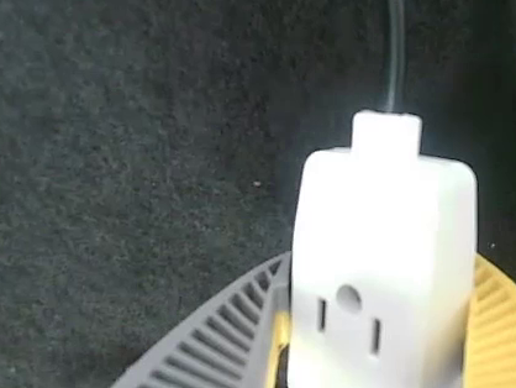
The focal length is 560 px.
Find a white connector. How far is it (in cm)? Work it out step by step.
Pixel: (383, 266)
Edges: (291, 271), (470, 290)
Apparent size = sqrt((470 - 291)**2 + (290 - 271)**2) = 180 px
True size ~ 3.5 cm
Depth = focal length * true size / apparent size = 560 * 3.5 / 180 = 10.9 cm
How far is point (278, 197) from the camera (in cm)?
13.3
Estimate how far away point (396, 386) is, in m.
0.103
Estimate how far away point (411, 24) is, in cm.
12.1
